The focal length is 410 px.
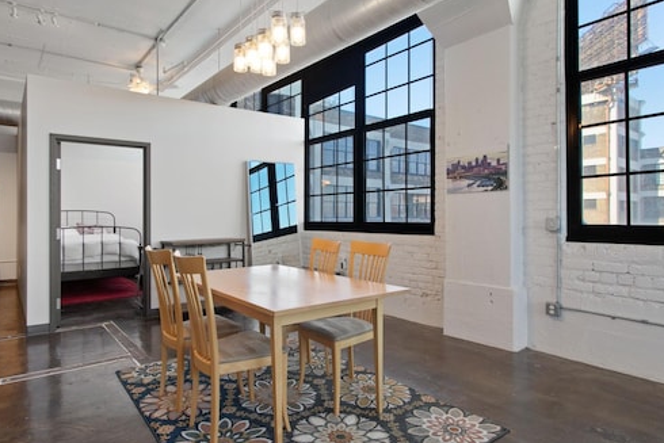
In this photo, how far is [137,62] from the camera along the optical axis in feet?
19.2

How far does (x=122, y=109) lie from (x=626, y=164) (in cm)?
492

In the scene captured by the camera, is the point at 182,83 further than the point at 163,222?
Yes

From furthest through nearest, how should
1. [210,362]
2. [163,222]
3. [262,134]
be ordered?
[262,134] > [163,222] > [210,362]

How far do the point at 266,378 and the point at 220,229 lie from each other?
2729mm

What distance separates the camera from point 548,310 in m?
3.64

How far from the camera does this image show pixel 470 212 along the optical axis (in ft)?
13.1

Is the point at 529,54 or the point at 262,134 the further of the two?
the point at 262,134

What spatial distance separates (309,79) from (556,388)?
504cm

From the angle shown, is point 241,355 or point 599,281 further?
point 599,281

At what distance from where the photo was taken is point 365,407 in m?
2.59

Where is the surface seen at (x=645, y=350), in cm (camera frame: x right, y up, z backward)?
(228, -94, -313)

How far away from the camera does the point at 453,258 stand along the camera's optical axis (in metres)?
4.13

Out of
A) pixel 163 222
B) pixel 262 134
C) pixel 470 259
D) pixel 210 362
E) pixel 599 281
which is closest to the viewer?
pixel 210 362

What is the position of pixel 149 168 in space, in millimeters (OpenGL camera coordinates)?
(-2164, 627, -4731)

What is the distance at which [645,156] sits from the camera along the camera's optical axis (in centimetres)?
324

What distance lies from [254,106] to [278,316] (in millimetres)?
6000

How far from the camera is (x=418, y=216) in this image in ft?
15.7

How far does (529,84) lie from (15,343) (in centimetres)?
533

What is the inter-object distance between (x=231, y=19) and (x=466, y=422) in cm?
473

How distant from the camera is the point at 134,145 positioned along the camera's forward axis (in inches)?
182

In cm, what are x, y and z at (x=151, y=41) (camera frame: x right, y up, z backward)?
(-236, 234, -519)

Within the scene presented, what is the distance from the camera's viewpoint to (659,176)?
3.16 meters
